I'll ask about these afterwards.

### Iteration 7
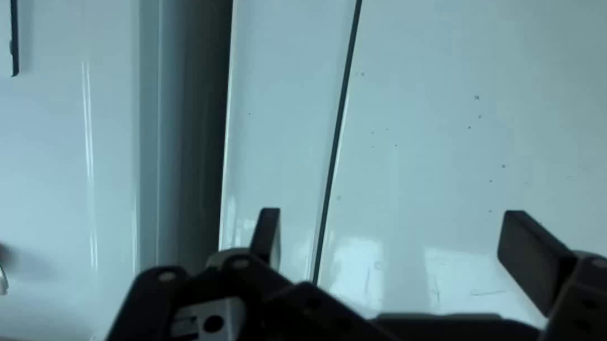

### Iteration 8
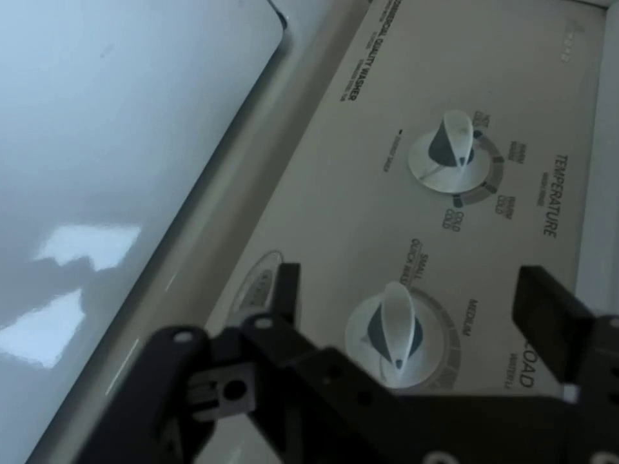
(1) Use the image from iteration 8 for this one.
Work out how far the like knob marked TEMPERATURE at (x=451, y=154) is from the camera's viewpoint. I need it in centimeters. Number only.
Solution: 20.8
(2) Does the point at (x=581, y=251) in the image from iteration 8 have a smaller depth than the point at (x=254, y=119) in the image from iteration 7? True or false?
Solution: true
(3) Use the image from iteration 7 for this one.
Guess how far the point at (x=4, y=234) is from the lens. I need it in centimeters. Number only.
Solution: 35.4
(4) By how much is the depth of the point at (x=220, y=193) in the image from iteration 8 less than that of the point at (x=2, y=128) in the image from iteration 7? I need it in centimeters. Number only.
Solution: 7.4
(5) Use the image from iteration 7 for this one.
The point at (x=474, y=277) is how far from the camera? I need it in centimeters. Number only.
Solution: 33.5
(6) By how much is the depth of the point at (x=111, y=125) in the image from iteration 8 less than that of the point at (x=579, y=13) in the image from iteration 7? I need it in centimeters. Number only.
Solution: 5.3
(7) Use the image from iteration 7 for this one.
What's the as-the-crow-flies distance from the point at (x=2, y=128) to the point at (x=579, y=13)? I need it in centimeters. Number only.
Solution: 41.7
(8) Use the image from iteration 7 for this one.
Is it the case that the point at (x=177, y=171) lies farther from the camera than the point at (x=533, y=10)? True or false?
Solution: true
